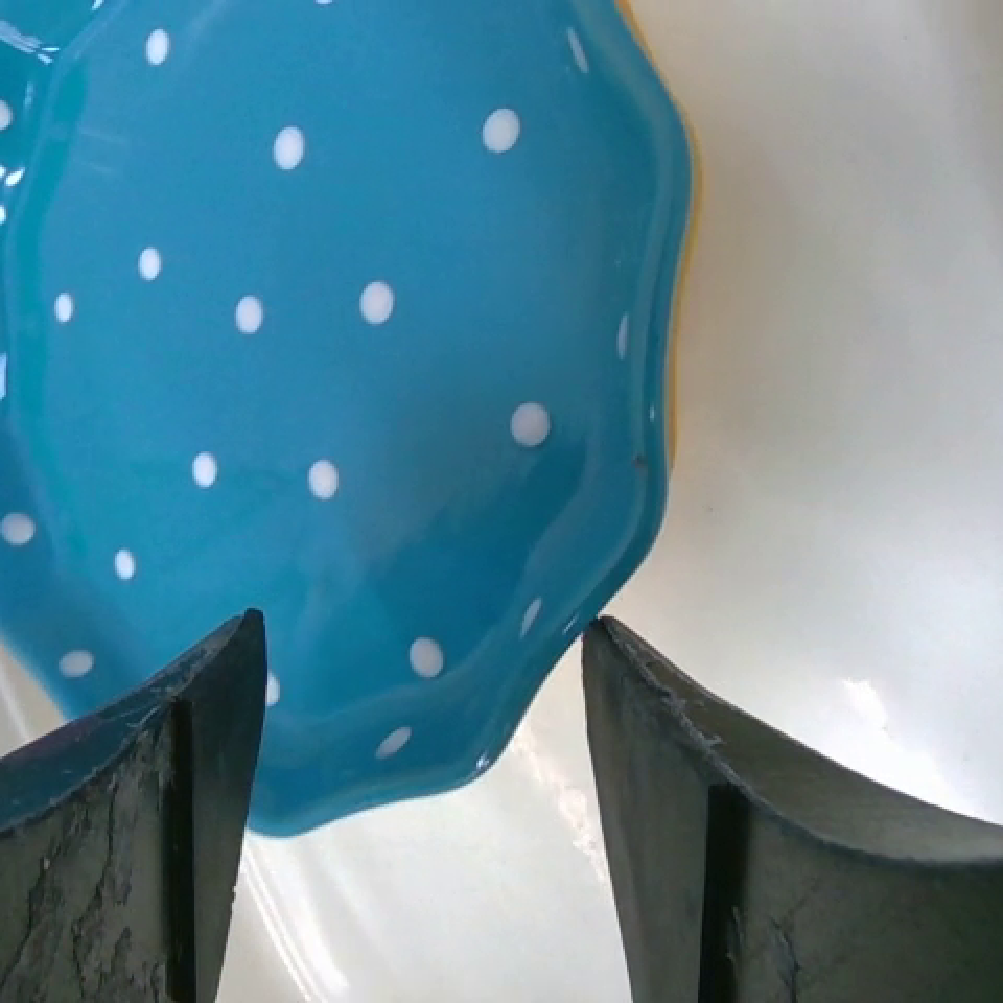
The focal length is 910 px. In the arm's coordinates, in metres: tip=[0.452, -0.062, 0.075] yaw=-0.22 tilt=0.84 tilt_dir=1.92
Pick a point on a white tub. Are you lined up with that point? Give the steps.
White tub: at (991, 565)
Going straight down, the gripper lands at: (476, 605)
Error right in the picture ≈ 0.080 m
Error up in the picture ≈ 0.010 m
Picture right, in the arm's axes = (cos(yaw), sin(yaw)) = (cos(-0.22), sin(-0.22)) = (0.976, -0.218)
Picture up, in the arm's axes = (-sin(yaw), cos(yaw)) = (0.218, 0.976)
Move = error right × picture right + error up × picture up = 0.080 × (0.976, -0.218) + 0.010 × (0.218, 0.976) = (0.080, -0.008) m
New position = tip + move = (0.452, -0.062) + (0.080, -0.008) = (0.532, -0.070) m
Distance to move = √(0.080² + (-0.008)²) = 0.080 m
Lined up (within 0.02 m)? 0.080 ≥ 0.02, so no
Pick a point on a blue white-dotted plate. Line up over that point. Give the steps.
Blue white-dotted plate: at (301, 218)
Going straight down, the gripper lands at: (476, 605)
Error right in the picture ≈ -0.040 m
Error up in the picture ≈ 0.070 m
Picture right, in the arm's axes = (cos(yaw), sin(yaw)) = (cos(-0.22), sin(-0.22)) = (0.976, -0.218)
Picture up, in the arm's axes = (-sin(yaw), cos(yaw)) = (0.218, 0.976)
Move = error right × picture right + error up × picture up = -0.040 × (0.976, -0.218) + 0.070 × (0.218, 0.976) = (-0.024, 0.077) m
New position = tip + move = (0.452, -0.062) + (-0.024, 0.077) = (0.428, 0.015) m
Distance to move = √((-0.024)² + 0.077²) = 0.081 m
Lined up to begin with (within 0.02 m)? 0.081 ≥ 0.02, so no
